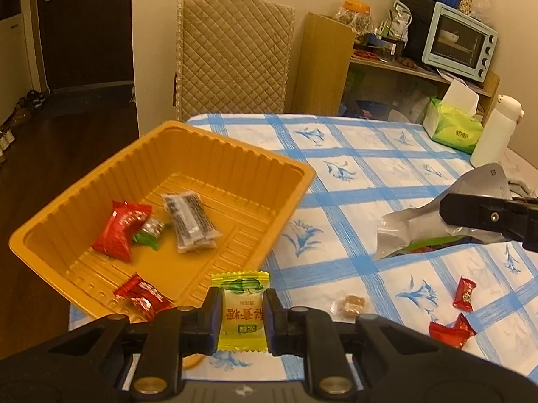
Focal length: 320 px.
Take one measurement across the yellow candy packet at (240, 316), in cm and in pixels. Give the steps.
Physical span ≈ 3.9 cm
Edge pixels: (240, 271), (240, 350)
Apparent span = 350 − 271 = 79 px
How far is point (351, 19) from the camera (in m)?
1.033
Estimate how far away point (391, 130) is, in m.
0.640
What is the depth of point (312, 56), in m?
1.187
